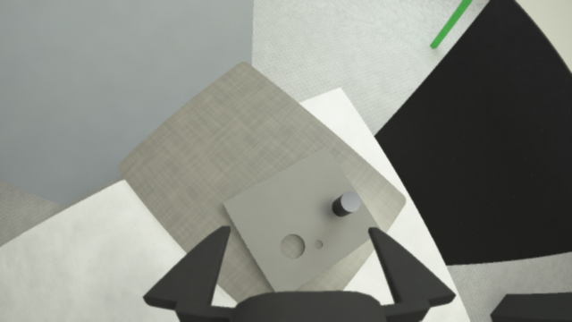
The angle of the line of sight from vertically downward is 21 degrees.
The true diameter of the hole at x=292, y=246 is 30 millimeters.
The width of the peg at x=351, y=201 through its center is 24 millimeters.
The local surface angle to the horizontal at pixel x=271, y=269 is 0 degrees.
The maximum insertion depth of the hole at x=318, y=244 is 4 millimeters.
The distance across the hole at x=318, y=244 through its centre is 11 millimeters.
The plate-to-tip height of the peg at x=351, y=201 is 37 millimeters.
